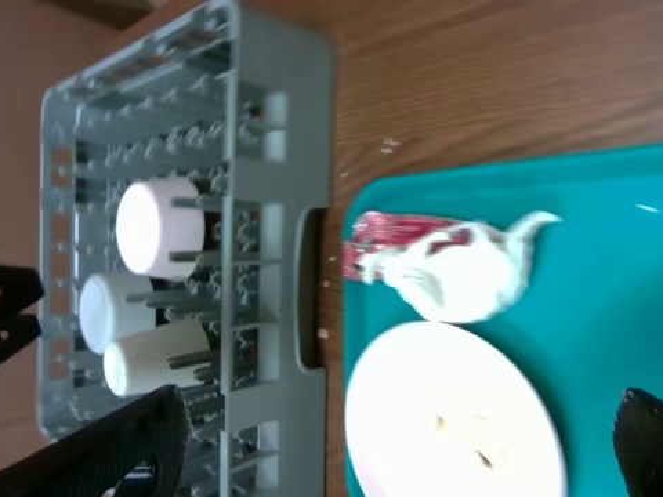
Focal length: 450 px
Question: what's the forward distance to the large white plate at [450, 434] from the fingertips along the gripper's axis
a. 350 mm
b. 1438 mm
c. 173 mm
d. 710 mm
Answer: c

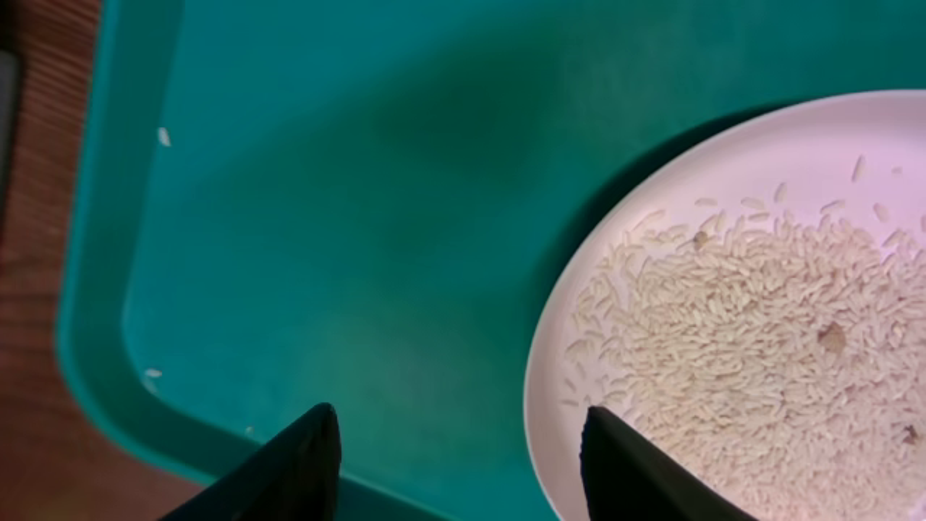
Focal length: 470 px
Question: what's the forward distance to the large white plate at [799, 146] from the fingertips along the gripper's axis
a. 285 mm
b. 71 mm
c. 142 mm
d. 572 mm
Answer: b

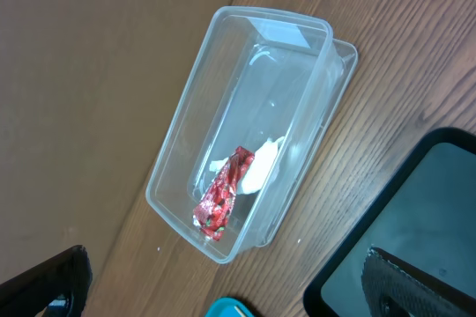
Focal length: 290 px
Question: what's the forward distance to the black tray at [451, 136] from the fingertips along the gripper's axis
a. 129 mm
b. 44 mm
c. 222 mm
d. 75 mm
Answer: c

